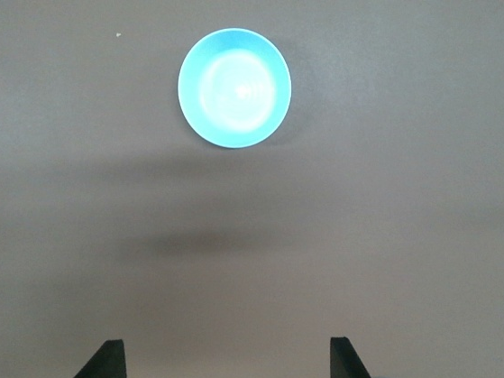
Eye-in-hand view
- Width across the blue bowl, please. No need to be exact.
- 125 millimetres
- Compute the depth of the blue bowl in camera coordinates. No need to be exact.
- 410 millimetres
